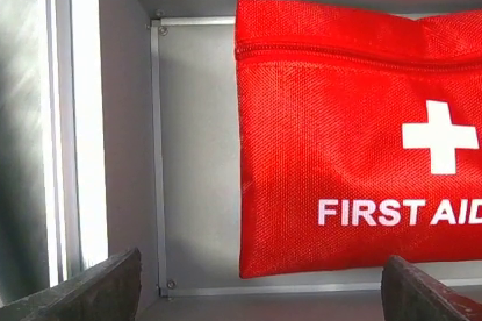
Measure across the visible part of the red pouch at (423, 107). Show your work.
True size ≈ 12.0 cm
Edge pixels: (422, 19), (427, 261)
Apparent size = √((427 - 422)² + (261 - 19)²) = 242 px
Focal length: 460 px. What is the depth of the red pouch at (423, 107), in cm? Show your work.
Distance from the camera = focal length × true size / apparent size = 460 × 12.0 / 242 = 22.8 cm
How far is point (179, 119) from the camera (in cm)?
23.6
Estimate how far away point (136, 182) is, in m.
0.195
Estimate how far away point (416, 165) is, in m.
0.210
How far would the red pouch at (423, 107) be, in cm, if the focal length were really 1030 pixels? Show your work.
Distance from the camera = focal length × true size / apparent size = 1030 × 12.0 / 242 = 51.1 cm
